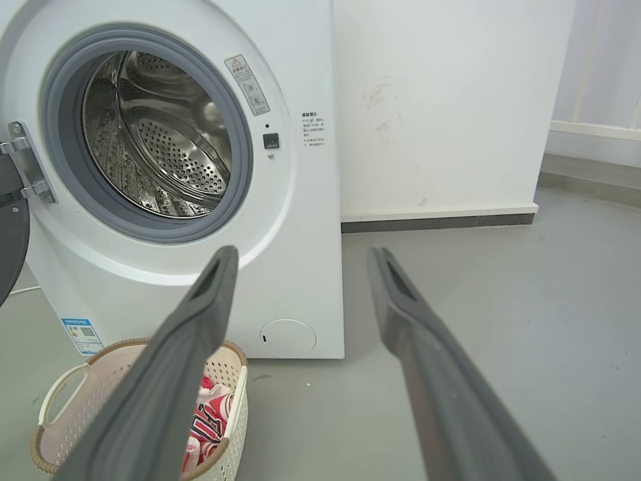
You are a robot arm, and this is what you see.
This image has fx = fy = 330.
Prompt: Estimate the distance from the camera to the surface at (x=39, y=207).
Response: ~54.1 cm

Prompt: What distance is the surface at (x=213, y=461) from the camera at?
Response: ~40.7 cm

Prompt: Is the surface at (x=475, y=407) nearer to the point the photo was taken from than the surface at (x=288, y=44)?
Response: yes

